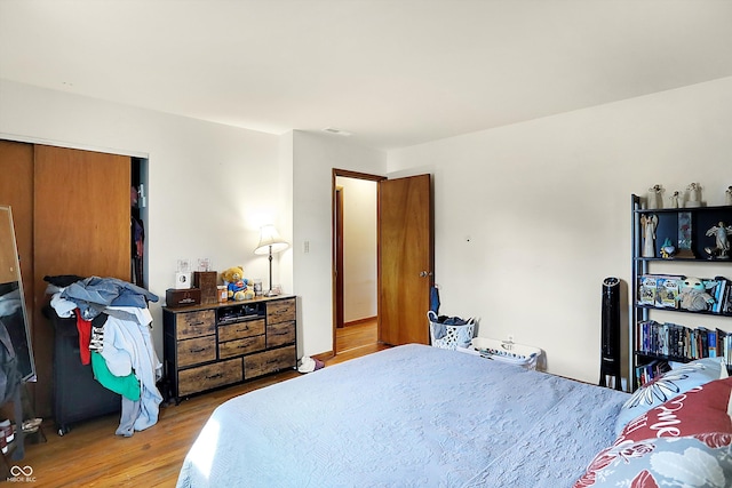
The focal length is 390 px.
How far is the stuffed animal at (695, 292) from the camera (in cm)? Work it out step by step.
Endpoints: (695, 277), (695, 312)
True span ≈ 24.1 cm
Span in pixels = 312 - 277 = 35 px
Depth = focal length × true span / span in pixels = 390 × 24.1 / 35 = 268.5 cm
